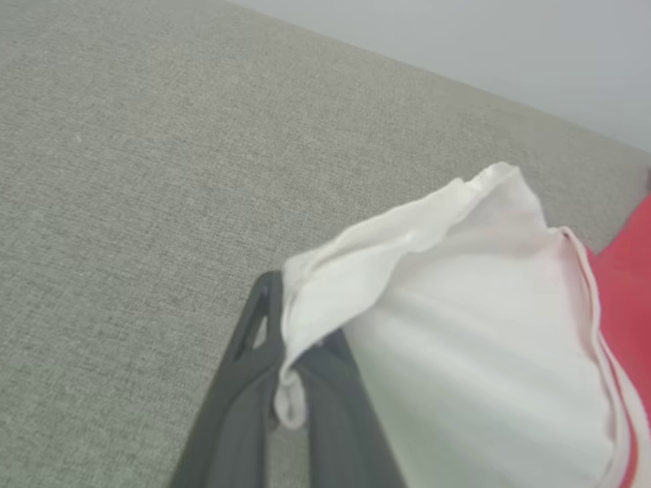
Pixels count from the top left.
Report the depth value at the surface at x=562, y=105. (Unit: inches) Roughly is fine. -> 23 inches
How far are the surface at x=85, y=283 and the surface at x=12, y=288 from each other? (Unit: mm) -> 26 millimeters
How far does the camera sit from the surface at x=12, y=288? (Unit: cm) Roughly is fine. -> 17 centimeters
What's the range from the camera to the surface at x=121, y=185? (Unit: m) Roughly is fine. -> 0.22 meters
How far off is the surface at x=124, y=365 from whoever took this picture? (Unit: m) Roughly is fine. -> 0.17 meters
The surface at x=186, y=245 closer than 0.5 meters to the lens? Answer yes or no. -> yes
